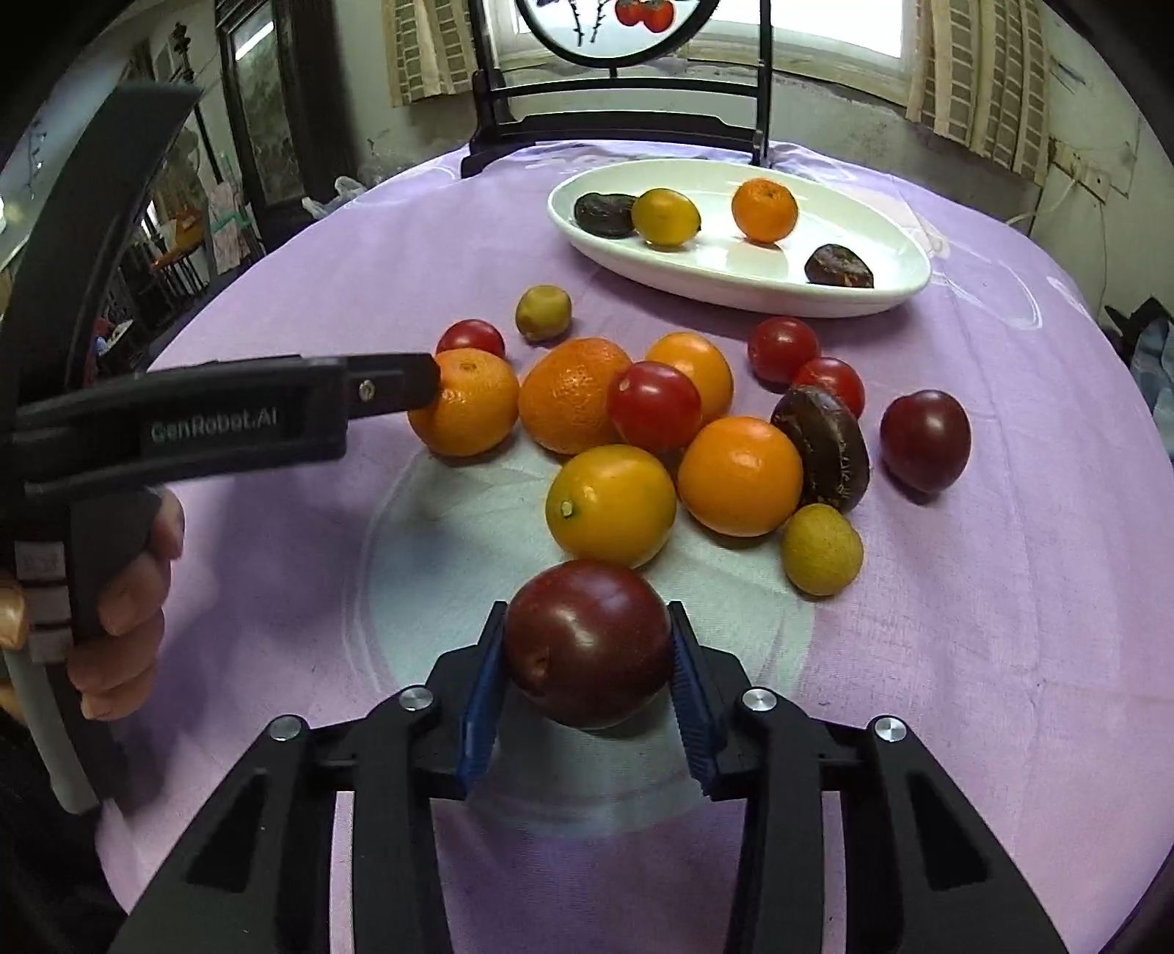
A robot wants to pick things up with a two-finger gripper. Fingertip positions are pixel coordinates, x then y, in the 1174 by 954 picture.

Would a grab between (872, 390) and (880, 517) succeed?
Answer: No

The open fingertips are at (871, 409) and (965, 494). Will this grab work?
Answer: Yes

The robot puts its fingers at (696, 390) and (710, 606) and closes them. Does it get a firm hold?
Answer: Yes

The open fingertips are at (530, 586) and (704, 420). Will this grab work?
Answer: Yes

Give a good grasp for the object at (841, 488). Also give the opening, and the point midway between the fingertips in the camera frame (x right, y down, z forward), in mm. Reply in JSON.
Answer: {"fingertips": [[704, 398], [711, 595]], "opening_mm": 77, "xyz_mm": [38, -6, 141]}

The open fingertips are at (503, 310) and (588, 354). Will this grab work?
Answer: Yes

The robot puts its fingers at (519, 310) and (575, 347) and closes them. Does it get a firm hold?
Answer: Yes

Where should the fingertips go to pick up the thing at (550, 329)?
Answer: [[498, 321], [599, 333]]

